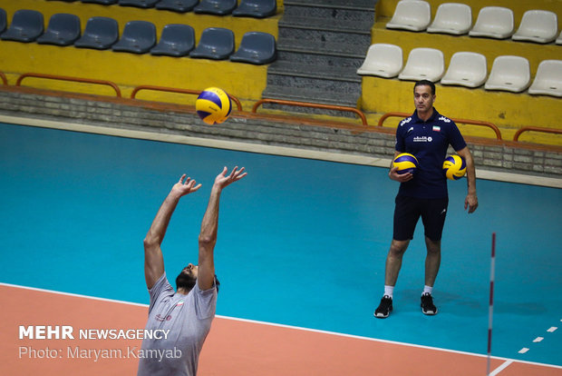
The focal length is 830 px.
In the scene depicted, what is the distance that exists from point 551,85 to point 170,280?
10.3m

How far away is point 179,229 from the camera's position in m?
11.6

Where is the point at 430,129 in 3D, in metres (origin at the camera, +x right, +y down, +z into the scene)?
(1.60, -0.63, 8.95)

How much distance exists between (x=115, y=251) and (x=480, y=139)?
8171 millimetres

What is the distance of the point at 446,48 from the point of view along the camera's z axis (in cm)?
1841

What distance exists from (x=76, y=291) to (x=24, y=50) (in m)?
12.7

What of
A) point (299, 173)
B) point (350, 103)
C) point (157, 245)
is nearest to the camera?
point (157, 245)

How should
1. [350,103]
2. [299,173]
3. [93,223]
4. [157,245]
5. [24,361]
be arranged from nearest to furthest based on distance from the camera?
[157,245] → [24,361] → [93,223] → [299,173] → [350,103]

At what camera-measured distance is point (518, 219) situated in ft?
42.1

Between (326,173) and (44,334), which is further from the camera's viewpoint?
(326,173)

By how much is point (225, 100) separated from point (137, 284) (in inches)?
93.4

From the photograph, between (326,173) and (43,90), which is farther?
(43,90)

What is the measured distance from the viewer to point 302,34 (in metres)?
19.5

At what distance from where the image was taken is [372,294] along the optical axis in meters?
9.68

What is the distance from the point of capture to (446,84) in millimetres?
17266

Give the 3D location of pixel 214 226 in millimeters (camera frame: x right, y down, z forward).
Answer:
(-440, 254, 5492)

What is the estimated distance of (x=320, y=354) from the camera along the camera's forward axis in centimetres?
799

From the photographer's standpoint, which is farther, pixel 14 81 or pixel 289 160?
pixel 14 81

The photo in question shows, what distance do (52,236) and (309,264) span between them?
11.3 feet

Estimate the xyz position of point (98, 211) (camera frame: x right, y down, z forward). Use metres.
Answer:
(-2.67, 0.34, 12.17)

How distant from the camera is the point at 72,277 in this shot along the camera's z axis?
31.6 ft

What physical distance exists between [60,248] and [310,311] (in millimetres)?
3517

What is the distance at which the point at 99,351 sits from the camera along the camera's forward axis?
25.4 ft
